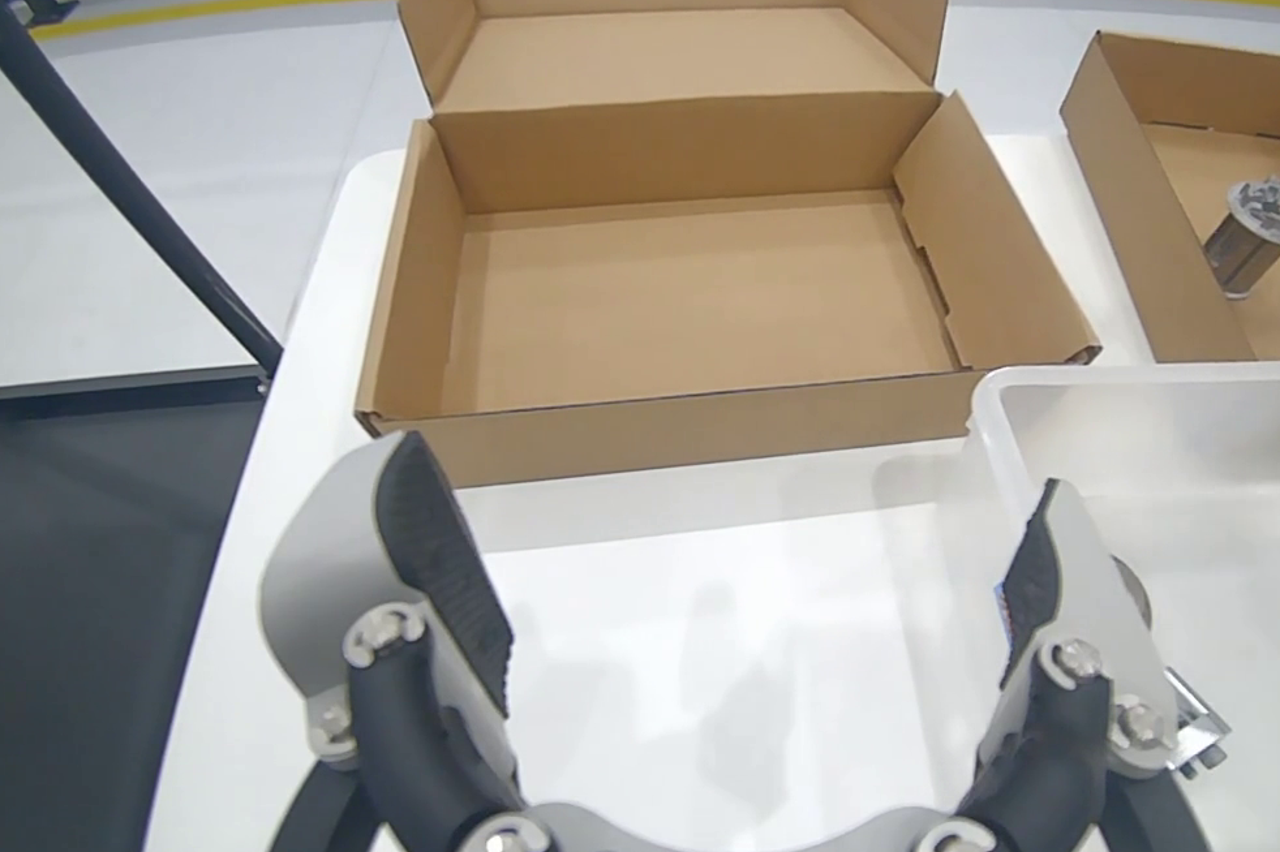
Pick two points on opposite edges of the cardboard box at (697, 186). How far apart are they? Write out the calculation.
Real span ≈ 31.5 cm
Endpoints: (395, 213), (993, 160)
Span in the image = sqrt((993 - 395)^2 + (213 - 160)^2) = 600 px
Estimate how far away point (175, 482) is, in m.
0.47
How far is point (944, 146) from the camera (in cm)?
36.5
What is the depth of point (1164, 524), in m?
0.31
